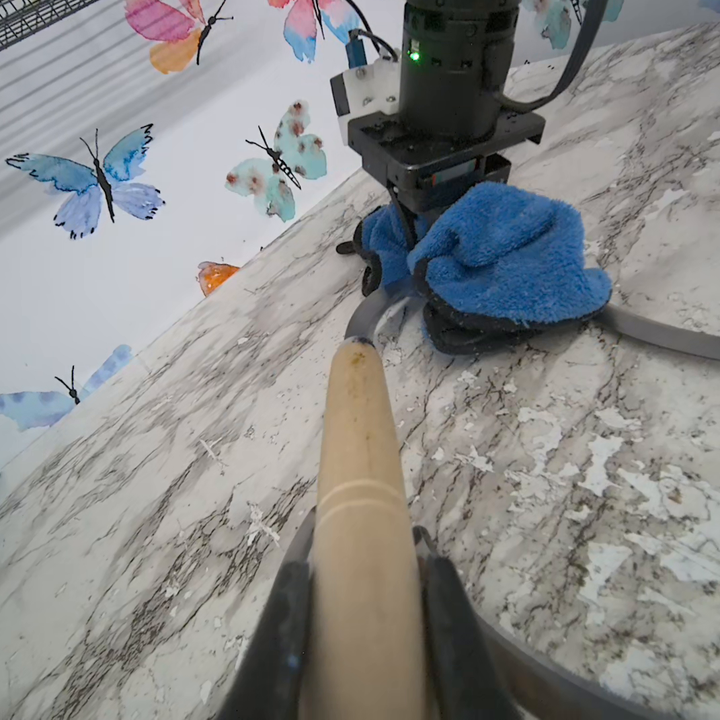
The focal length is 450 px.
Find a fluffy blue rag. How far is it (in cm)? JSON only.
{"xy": [499, 261], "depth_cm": 23.1}
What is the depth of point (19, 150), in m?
0.44
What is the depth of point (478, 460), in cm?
21.2
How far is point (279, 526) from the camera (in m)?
0.23
